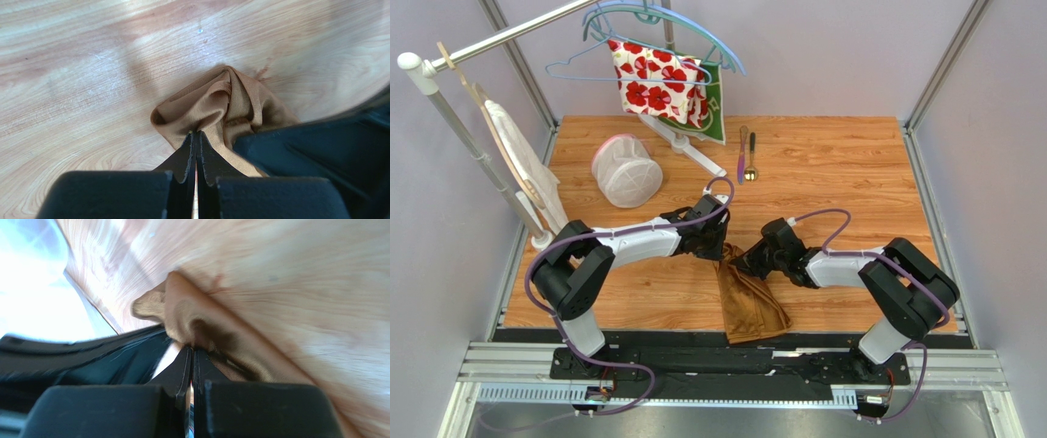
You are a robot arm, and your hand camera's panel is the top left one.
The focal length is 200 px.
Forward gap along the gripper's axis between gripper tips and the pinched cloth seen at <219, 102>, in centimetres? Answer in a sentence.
Along the gripper's pointing direction, the pinched cloth seen at <219, 102> lies ahead of the fingertips by 1.7 cm.
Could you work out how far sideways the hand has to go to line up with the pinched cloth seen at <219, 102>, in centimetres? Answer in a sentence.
The lateral shift required before the jaws line up with the pinched cloth seen at <219, 102> is 1.7 cm right.
